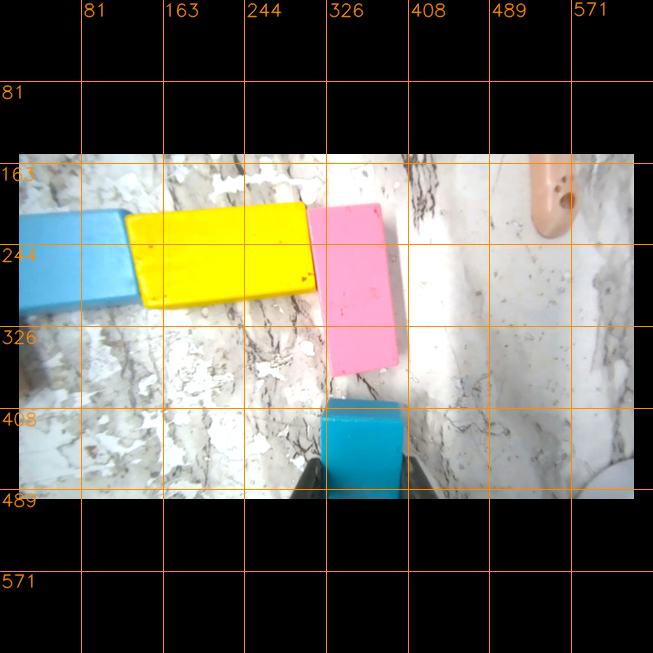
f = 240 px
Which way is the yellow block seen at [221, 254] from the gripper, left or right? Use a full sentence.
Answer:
To bring the tool in line with the yellow block seen at [221, 254], nudge it left.
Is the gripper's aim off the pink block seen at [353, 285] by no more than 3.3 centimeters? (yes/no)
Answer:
No.
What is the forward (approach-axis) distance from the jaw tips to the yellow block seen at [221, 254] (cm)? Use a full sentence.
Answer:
Only counting the approach direction, the yellow block seen at [221, 254] is forward of the fingertip plane by 2.5 centimeters.
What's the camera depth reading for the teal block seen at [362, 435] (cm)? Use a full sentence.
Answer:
In this image, the depth of the teal block seen at [362, 435] is roughly 8.4 centimeters.
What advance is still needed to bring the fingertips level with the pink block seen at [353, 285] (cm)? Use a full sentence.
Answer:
Along the tool axis, the pink block seen at [353, 285] sits beyond the tool tip by 2.8 centimeters.
